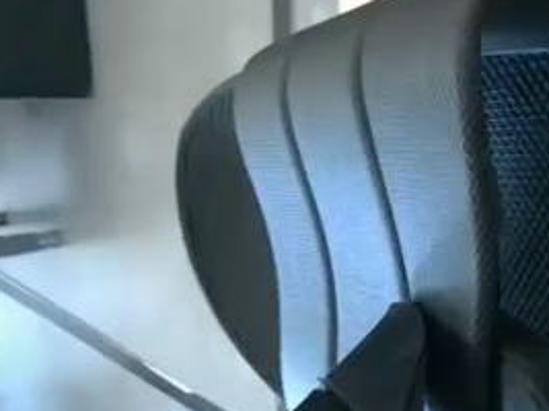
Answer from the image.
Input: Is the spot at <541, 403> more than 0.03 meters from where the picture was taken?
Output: yep
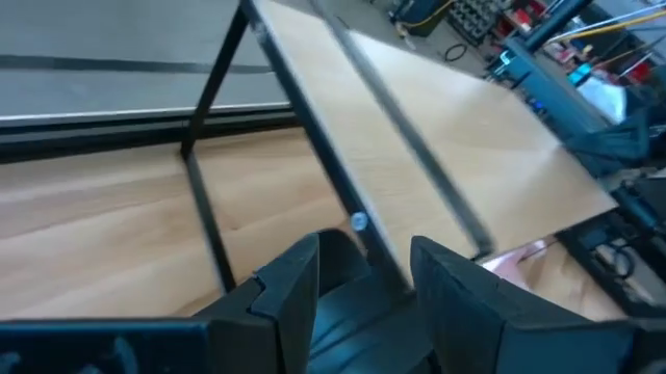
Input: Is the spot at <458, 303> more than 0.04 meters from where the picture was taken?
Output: yep
